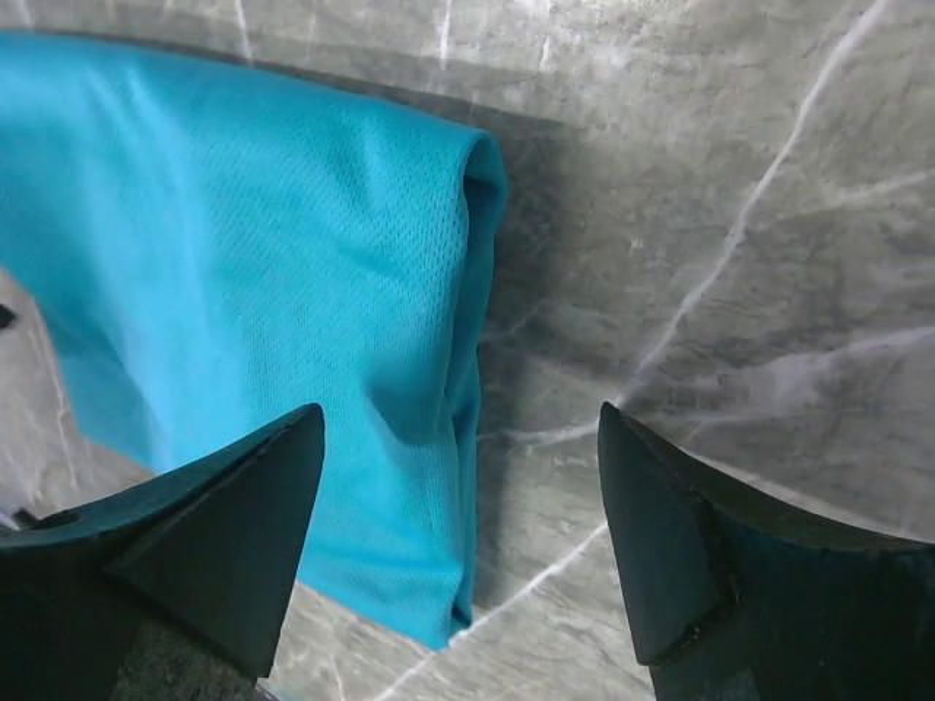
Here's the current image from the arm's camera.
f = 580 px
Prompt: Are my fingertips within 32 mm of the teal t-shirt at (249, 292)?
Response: no

